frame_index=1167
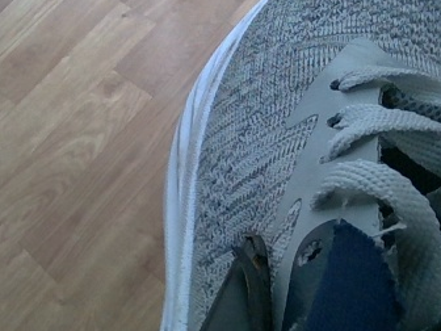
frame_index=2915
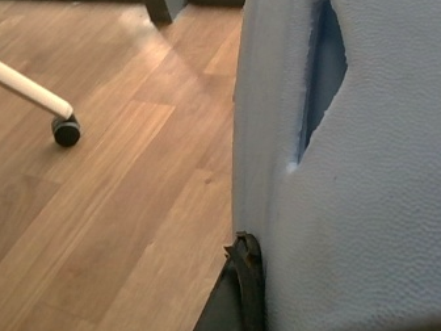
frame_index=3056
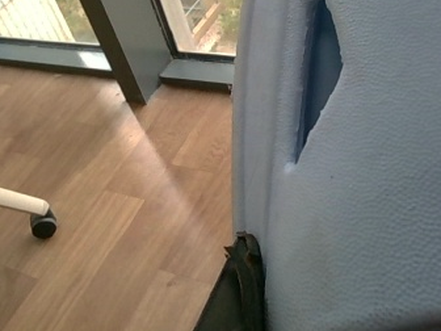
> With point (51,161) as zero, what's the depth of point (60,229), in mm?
-163 millimeters
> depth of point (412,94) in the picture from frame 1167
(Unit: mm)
128 millimeters
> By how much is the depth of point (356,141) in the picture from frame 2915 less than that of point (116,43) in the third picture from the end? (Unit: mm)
892 millimeters
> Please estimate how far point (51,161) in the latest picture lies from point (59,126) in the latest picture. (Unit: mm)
123 millimeters
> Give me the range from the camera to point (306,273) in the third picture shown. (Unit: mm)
72 millimeters
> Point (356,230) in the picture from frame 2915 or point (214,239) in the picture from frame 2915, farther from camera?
point (214,239) in the picture from frame 2915
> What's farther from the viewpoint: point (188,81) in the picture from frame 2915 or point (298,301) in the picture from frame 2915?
point (188,81) in the picture from frame 2915
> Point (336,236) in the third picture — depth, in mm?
69 millimeters
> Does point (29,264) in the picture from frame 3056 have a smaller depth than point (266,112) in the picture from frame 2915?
nope
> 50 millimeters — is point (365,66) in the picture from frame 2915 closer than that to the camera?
nope
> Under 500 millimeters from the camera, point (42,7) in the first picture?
nope
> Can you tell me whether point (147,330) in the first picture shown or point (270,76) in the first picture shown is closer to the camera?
point (270,76) in the first picture shown
